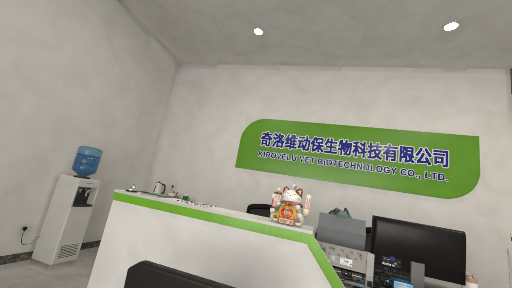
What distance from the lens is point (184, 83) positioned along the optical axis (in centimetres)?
466.5

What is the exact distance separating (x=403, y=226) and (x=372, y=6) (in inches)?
97.55

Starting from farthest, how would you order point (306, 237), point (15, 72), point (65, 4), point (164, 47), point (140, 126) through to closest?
point (164, 47) > point (140, 126) > point (65, 4) > point (15, 72) > point (306, 237)

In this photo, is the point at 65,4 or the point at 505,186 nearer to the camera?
the point at 65,4

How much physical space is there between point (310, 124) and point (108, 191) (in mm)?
3325

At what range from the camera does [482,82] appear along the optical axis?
3.336 metres

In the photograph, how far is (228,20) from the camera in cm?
333.0

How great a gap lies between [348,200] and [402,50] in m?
2.284

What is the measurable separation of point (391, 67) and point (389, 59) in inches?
8.95

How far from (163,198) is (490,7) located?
3757 millimetres

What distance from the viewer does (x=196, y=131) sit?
4318 mm

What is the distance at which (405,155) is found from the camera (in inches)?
130.49

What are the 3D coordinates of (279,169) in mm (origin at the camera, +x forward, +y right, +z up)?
(3729, 378, -411)

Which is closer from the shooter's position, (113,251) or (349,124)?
(113,251)

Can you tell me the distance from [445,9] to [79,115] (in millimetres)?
4550

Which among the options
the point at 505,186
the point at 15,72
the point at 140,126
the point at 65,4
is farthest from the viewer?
the point at 140,126

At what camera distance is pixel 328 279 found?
130.3 cm

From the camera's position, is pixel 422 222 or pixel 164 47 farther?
pixel 164 47

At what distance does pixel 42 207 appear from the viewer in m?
2.715

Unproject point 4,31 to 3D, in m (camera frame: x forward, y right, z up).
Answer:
(2.238, -2.430, 1.087)

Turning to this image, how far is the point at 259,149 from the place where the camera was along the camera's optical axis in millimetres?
3897

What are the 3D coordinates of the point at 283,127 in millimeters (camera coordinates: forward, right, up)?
(3888, 462, 277)

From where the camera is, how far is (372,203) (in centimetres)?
330.2
